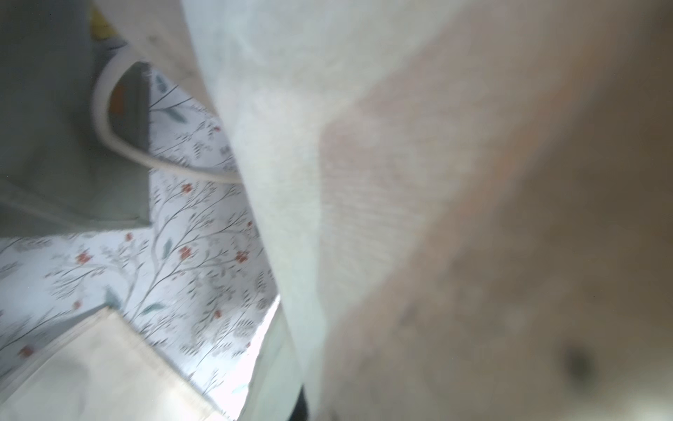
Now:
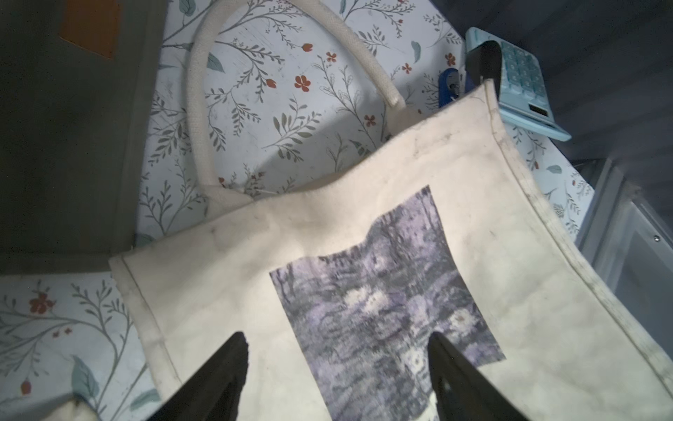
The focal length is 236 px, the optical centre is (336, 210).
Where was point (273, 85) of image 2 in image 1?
[219, 130]
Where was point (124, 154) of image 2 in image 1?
[130, 172]
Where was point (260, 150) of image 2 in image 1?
[213, 167]
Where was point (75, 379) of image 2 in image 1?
[107, 297]
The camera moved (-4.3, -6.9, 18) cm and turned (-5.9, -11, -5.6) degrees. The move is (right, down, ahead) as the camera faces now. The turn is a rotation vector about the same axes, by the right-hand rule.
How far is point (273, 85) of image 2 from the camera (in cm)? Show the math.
In image 1: (219, 130)
Lens distortion: small, but non-square pixels can throw off triangulation
Depth ≈ 23.2 cm
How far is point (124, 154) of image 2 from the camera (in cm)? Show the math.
In image 1: (130, 172)
Lens distortion: small
Corrected for the turn = (130, 172) rotated by (5.9, 11, 5.6) degrees = (200, 137)
Parallax in x = 200 - 124 = 76 px
Pixels from centre = 200 - 336 = -136 px
Depth = (focal length * move right - pixels from centre * move ahead) / parallax = (236 * (-4.3) - (-136) * 18) / 76 = (-1014.8 - (-2448)) / 76 = 1433.2 / 76 = 18.9 cm
